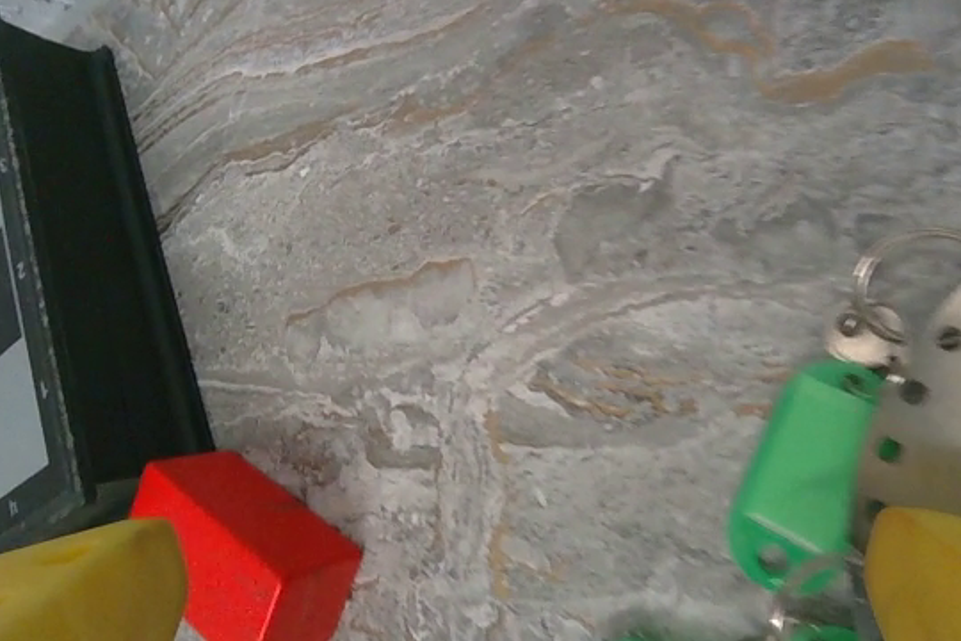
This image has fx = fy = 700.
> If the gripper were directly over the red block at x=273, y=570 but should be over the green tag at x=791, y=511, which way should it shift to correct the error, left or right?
Right.
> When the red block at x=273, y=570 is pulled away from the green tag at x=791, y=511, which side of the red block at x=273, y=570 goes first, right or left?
Left.
